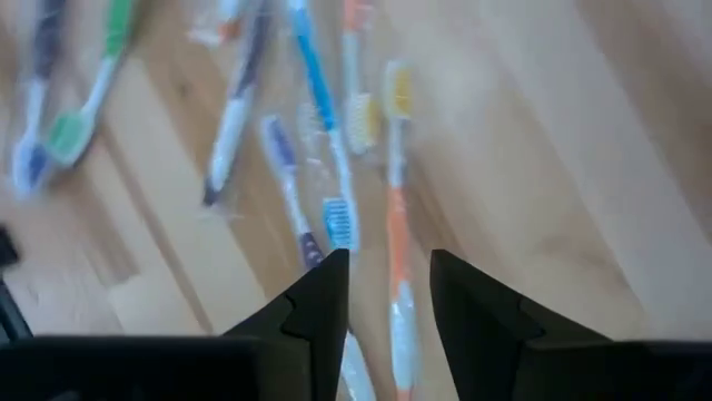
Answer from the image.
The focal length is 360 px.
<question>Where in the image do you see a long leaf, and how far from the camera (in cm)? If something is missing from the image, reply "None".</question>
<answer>None</answer>
<question>How far is the orange brush at pixel 395,212 from where the picture was taken? (in cm)
If something is missing from the image, reply "None".</question>
<answer>20</answer>
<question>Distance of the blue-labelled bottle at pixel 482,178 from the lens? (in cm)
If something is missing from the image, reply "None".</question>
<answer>None</answer>
<question>What depth does the camera see pixel 384,216 at? (in cm)</question>
<answer>20</answer>
